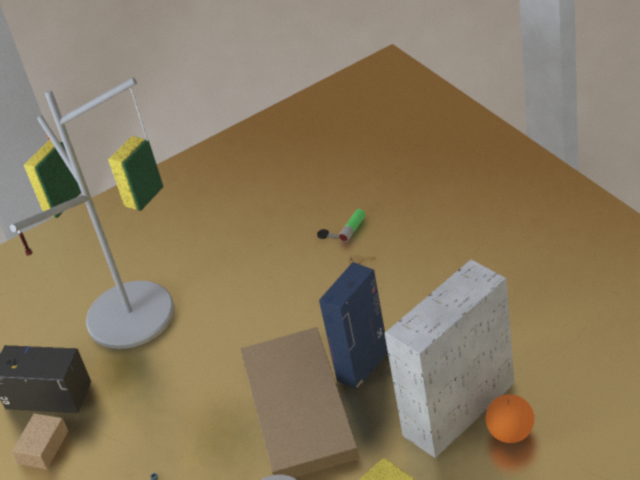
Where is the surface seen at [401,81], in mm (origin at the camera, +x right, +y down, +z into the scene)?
(155, -301, 2397)

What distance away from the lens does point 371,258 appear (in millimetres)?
2046

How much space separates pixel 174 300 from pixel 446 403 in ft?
1.816

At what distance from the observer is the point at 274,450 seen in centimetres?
175.6

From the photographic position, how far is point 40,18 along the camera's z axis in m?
4.042

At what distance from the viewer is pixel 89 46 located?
12.703ft

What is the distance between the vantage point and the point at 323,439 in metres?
1.757

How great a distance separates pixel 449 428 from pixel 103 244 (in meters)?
0.599

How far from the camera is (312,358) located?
73.71 inches

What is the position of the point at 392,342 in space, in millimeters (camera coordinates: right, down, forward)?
(94, 133, 1630)

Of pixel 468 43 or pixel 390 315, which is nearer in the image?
pixel 390 315

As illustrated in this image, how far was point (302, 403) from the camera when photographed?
181.1 cm

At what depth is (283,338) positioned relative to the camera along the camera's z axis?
1.912 metres

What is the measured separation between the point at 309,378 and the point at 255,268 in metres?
0.294

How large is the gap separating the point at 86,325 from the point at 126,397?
17.3cm

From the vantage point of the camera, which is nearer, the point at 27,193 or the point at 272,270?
the point at 272,270

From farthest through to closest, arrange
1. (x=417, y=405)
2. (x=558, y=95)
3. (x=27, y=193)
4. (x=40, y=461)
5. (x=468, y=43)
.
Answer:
(x=468, y=43), (x=27, y=193), (x=558, y=95), (x=40, y=461), (x=417, y=405)
